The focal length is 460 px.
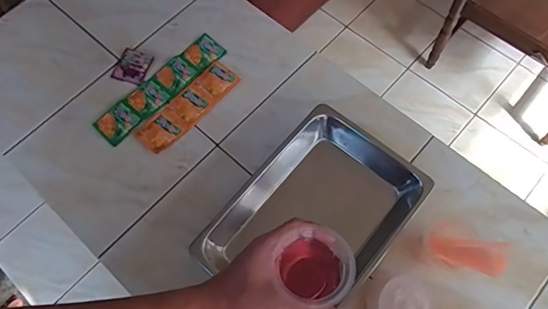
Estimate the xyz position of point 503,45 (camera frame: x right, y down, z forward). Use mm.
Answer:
(879, -418, 1754)

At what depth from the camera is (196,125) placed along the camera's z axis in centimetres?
89.8

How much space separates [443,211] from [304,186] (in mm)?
242

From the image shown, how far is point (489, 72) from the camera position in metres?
1.720

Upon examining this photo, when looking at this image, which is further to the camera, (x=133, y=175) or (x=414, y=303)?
(x=133, y=175)

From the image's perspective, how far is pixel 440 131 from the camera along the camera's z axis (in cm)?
162.1

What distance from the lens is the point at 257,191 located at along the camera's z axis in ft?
2.664

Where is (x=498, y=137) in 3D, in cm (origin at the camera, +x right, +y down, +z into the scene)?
(79.0, -6.1, 161.2)

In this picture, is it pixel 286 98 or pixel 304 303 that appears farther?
pixel 286 98

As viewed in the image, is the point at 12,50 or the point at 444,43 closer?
the point at 12,50

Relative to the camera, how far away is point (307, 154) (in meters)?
0.861

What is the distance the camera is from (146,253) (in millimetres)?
830

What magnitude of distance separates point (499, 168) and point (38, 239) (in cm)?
156.2

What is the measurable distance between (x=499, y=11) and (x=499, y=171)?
52.5 cm

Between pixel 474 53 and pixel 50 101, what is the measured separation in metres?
1.489

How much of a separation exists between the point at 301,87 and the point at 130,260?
46.6cm

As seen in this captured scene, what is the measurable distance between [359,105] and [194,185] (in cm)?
36.1

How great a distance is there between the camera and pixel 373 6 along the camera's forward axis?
6.065 feet

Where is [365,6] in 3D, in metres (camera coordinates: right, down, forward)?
(0.368, -0.594, 1.842)

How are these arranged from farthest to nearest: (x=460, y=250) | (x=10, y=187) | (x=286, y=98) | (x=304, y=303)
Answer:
(x=10, y=187) → (x=286, y=98) → (x=460, y=250) → (x=304, y=303)

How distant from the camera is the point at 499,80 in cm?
170.6

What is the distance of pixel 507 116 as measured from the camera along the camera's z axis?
163.7cm

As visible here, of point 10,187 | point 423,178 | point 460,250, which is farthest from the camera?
point 10,187
